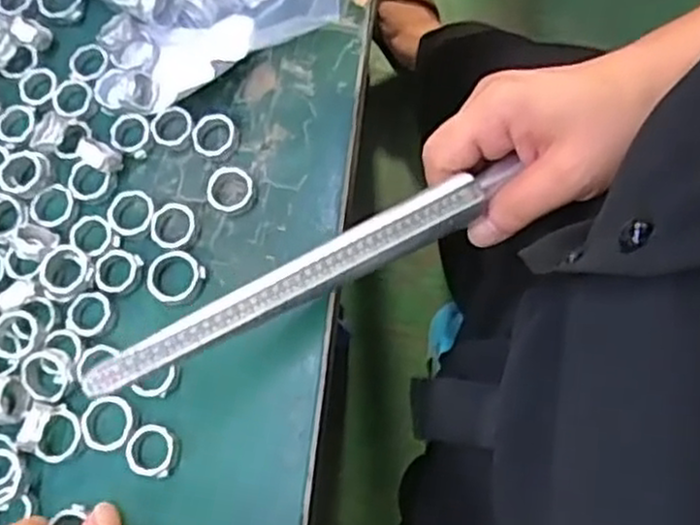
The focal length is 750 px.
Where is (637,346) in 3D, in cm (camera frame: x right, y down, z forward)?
(8.3, 2.4, 21.7)

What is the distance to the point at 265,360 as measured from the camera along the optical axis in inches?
12.92

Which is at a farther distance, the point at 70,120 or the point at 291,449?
the point at 70,120

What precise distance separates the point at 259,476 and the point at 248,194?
125 millimetres

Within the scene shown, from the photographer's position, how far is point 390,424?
100.9 cm

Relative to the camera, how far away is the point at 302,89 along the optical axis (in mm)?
361

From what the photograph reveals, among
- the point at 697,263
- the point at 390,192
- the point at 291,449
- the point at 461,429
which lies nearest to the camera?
the point at 697,263

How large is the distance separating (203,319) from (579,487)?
0.472ft

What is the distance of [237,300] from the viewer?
286 millimetres

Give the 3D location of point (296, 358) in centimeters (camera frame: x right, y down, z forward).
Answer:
(-2.3, 4.2, 32.6)

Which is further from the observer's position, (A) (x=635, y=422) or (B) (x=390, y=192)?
(B) (x=390, y=192)

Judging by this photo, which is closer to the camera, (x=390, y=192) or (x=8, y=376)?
(x=8, y=376)

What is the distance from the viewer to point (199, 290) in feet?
1.108

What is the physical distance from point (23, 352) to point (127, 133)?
115mm

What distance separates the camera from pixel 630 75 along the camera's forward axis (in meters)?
0.322

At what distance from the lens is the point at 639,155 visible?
26.5 centimetres

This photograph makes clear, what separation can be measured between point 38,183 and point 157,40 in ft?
0.306

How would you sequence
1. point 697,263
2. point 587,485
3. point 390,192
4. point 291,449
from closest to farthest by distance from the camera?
1. point 697,263
2. point 587,485
3. point 291,449
4. point 390,192

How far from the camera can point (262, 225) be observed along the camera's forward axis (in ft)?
1.126

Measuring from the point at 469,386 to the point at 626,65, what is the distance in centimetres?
16.3

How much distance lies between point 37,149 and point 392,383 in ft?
2.377

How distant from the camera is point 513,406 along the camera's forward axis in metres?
0.300

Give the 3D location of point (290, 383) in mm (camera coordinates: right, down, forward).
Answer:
(-26, 52, 323)
